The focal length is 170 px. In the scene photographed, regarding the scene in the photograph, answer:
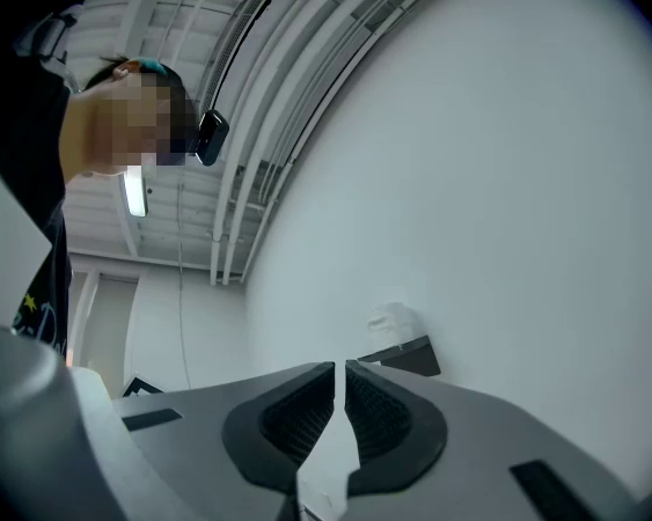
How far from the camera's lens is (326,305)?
730 millimetres

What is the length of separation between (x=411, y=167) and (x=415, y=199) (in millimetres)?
117

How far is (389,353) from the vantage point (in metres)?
0.332

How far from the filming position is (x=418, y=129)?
458 millimetres

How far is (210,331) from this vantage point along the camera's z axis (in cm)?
197.4

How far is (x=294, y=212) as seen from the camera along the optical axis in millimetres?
1228

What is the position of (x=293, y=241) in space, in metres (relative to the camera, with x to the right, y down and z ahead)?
(-0.216, -0.128, 1.157)

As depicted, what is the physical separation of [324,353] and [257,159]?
1431mm

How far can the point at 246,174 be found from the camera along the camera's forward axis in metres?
1.325

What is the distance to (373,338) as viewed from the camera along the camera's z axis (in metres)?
0.379

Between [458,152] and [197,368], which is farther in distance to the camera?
[197,368]

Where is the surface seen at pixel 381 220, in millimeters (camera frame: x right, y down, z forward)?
(178, -131, 545)

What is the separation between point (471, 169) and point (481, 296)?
0.300m

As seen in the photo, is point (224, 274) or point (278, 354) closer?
point (278, 354)

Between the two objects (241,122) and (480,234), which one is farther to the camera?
(241,122)

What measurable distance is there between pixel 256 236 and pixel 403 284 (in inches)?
69.07

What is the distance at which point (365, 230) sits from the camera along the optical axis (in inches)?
23.72
